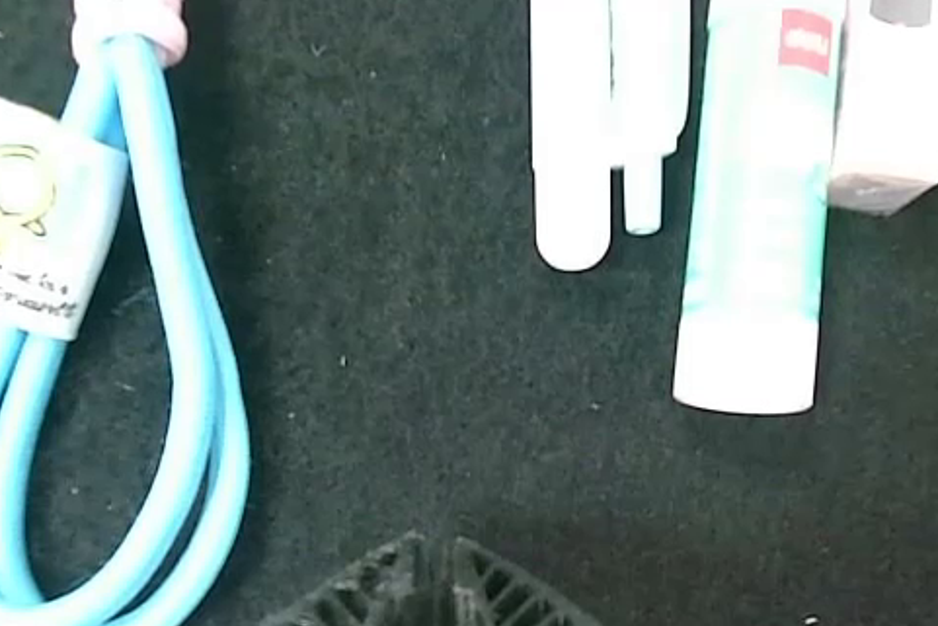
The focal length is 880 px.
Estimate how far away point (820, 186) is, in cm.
13.8
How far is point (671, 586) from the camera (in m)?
0.15
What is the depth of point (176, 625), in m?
0.14
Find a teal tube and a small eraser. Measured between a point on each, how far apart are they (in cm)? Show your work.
Teal tube: at (765, 215), depth: about 13.5 cm
Small eraser: at (890, 98), depth: about 13.8 cm
Gap in the image plane: about 2.8 cm
Depth gap = 13.8 - 13.5 = 0.3 cm
Straight-line distance = sqrt(gap in the image plane^2 + depth gap^2) = sqrt(2.8^2 + 0.3^2) = 2.8 cm
